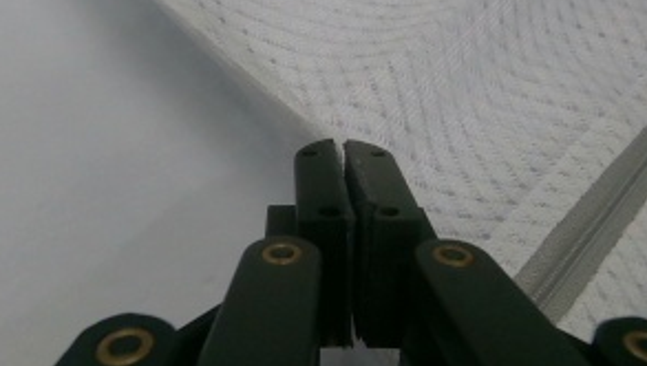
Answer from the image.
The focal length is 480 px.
How much deeper does pixel <321, 76> sit in the image than pixel <363, 164> in metres? Answer: 0.060
Which is the more faraway one, pixel <138, 338> or pixel <436, 115>? Answer: pixel <436, 115>
Estimate how far pixel <138, 338> lies from pixel <436, 115> in the physical scene. (in metres) Answer: 0.122
Give the 3D distance separating pixel <400, 296> and pixel <422, 274>. (in metres) Answer: 0.012
pixel <422, 274> further than 0.098 m from cam
Answer yes or no. Answer: No
Measure pixel <321, 76> to pixel <7, 173>, straight line. (in metres) Answer: 0.099
Pixel <7, 173> is how far from the camera in metres? Answer: 0.134
Would you say pixel <400, 296> lies more than 0.17 m from where the camera is? Answer yes or no. Answer: No
